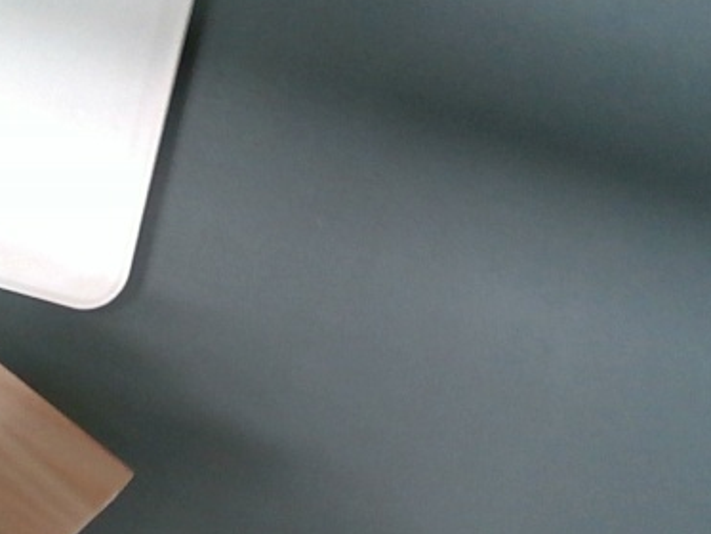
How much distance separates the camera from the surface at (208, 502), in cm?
approximately 52.9 centimeters
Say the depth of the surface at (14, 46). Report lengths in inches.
approximately 20.3 inches
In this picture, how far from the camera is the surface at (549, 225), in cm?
approximately 52.9 centimeters
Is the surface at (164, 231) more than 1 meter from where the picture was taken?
no
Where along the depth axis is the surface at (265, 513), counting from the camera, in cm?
approximately 53.0 centimeters
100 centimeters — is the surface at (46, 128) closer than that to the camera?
yes
